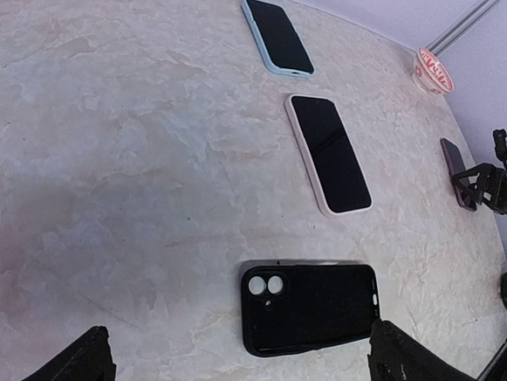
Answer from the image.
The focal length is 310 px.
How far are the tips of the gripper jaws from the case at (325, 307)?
19.7cm
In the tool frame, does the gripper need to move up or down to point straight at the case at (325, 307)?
down
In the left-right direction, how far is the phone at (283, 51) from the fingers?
right 6.2cm
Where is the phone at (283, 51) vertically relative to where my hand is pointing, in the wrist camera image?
up 8.8cm
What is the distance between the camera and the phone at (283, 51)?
37.5cm
